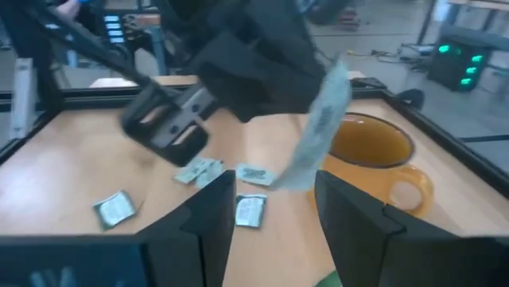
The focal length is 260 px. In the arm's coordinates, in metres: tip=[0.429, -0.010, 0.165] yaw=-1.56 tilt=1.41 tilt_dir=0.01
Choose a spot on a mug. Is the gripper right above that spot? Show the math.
Mug: at (371, 151)
Where the gripper would land: below the picture
Gap right in the picture: about 0.137 m
Gap up in the picture: about 0.190 m
Picture right, in the arm's axes = (cos(yaw), sin(yaw)) = (cos(-1.56), sin(-1.56)) = (0.011, -1.000)
Picture up, in the arm's axes = (-sin(yaw), cos(yaw)) = (1.000, 0.011)
Move = gap right * picture right + gap up * picture up = 0.137 * (0.011, -1.000) + 0.190 * (1.000, 0.011) = (0.192, -0.135) m
Goal = tip + move = (0.429, -0.010) + (0.192, -0.135) = (0.621, -0.145) m
Length of the move = sqrt(0.192^2 + (-0.135)^2) = 0.235 m
Lined up (within 0.02 m)? 0.235 >= 0.02, so no
